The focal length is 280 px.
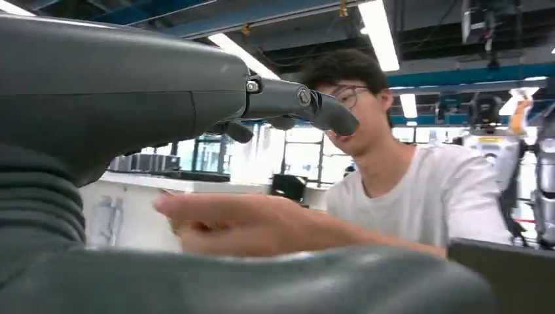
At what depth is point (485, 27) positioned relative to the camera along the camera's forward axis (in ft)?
5.48

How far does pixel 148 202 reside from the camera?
741mm

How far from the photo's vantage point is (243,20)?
2715mm

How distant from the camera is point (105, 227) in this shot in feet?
2.53

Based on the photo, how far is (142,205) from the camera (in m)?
0.75
